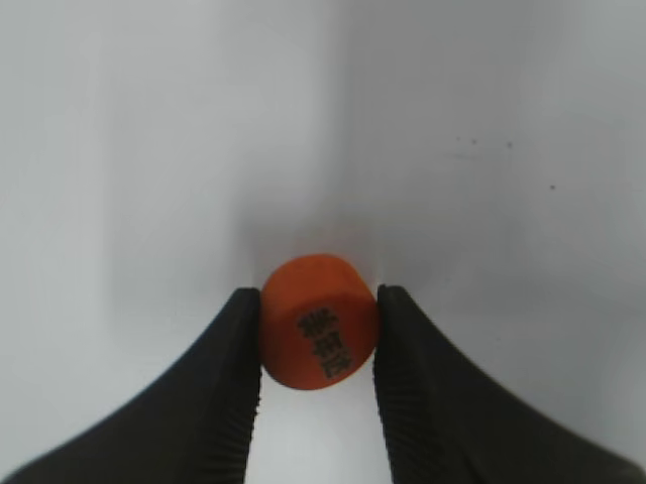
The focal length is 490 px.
Question: Can you tell how far point (120,177) is from the camera? Roughly is fine. Tell me briefly.
Answer: Close to 13 centimetres.

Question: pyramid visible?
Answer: nope

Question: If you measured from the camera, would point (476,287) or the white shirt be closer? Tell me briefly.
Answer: I can't see the white shirt here.

Question: Give the depth of point (468,307) relative to the camera. Roughly is fine. Tell me briefly.
Answer: I'd estimate 13 centimetres.

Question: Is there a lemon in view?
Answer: nope

Question: does the cap exceed 5 centimetres in distance from the camera
Answer: yep

